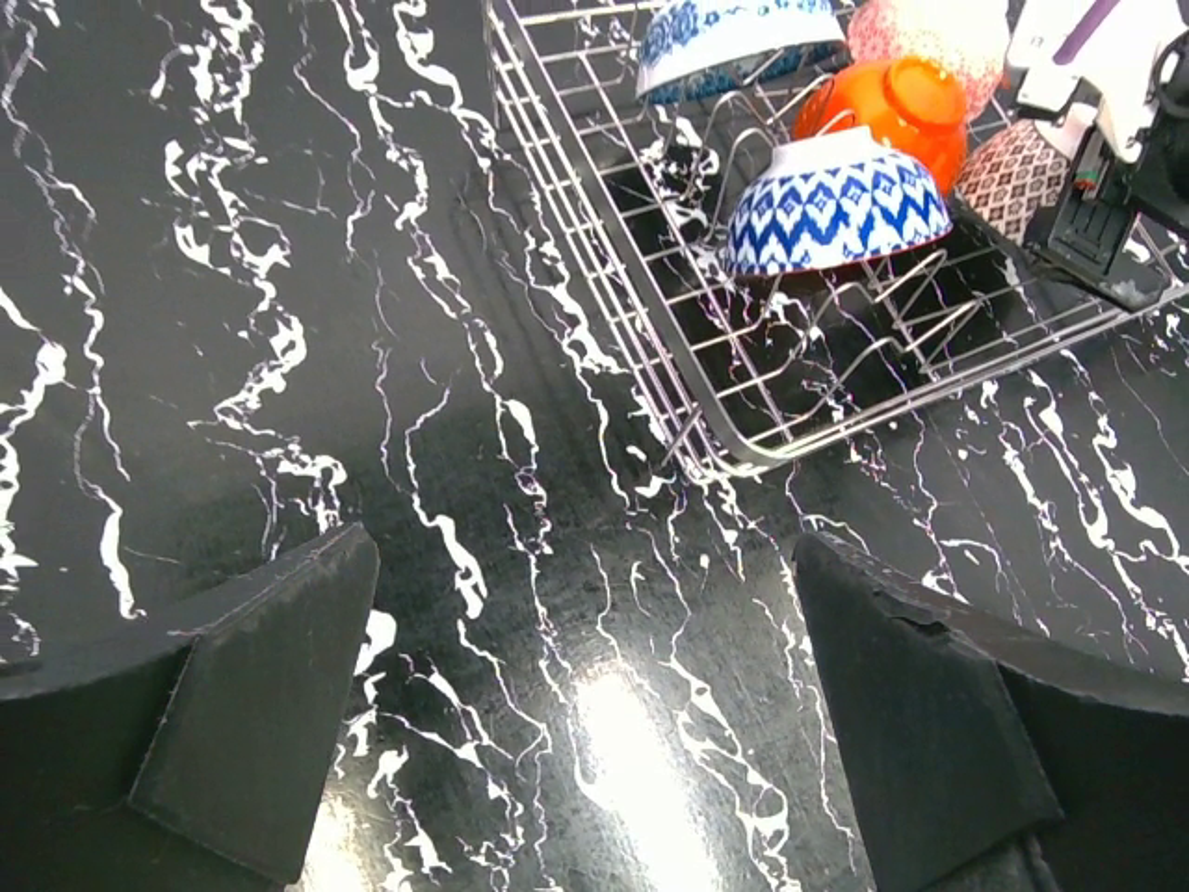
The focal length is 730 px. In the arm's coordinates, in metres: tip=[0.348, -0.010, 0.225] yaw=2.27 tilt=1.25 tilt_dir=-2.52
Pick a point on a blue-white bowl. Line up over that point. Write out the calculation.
Blue-white bowl: at (703, 47)
Spot straight below the gripper: (494, 656)
Error right in the image ≈ 0.076 m
Error up in the image ≈ 0.285 m
Image right, in the arm's axes = (cos(yaw), sin(yaw)) = (cos(2.27), sin(2.27)) = (-0.644, 0.765)
Image up, in the arm's axes = (-sin(yaw), cos(yaw)) = (-0.765, -0.644)
Move = error right × image right + error up × image up = 0.076 × (-0.644, 0.765) + 0.285 × (-0.765, -0.644) = (-0.267, -0.125) m
New position = tip + move = (0.348, -0.010) + (-0.267, -0.125) = (0.081, -0.135) m
Distance to move = √((-0.267)² + (-0.125)²) = 0.295 m
Lined up to begin with (within 0.02 m)? 0.295 ≥ 0.02, so no
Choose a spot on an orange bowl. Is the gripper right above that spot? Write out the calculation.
Orange bowl: at (911, 101)
Spot straight below the gripper: (494, 656)
Error right in the image ≈ 0.211 m
Error up in the image ≈ 0.304 m
Image right, in the arm's axes = (cos(yaw), sin(yaw)) = (cos(2.27), sin(2.27)) = (-0.644, 0.765)
Image up, in the arm's axes = (-sin(yaw), cos(yaw)) = (-0.765, -0.644)
Move = error right × image right + error up × image up = 0.211 × (-0.644, 0.765) + 0.304 × (-0.765, -0.644) = (-0.368, -0.034) m
New position = tip + move = (0.348, -0.010) + (-0.368, -0.034) = (-0.020, -0.044) m
Distance to move = √((-0.368)² + (-0.034)²) = 0.370 m
Lined up (within 0.02 m)? 0.370 ≥ 0.02, so no
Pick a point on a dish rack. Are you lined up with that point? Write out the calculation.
Dish rack: at (757, 376)
Spot straight below the gripper: (494, 656)
Error right in the image ≈ 0.145 m
Error up in the image ≈ 0.164 m
Image right, in the arm's axes = (cos(yaw), sin(yaw)) = (cos(2.27), sin(2.27)) = (-0.644, 0.765)
Image up, in the arm's axes = (-sin(yaw), cos(yaw)) = (-0.765, -0.644)
Move = error right × image right + error up × image up = 0.145 × (-0.644, 0.765) + 0.164 × (-0.765, -0.644) = (-0.219, 0.005) m
New position = tip + move = (0.348, -0.010) + (-0.219, 0.005) = (0.129, -0.005) m
Distance to move = √((-0.219)² + 0.005²) = 0.219 m
Lined up (within 0.02 m)? 0.219 ≥ 0.02, so no
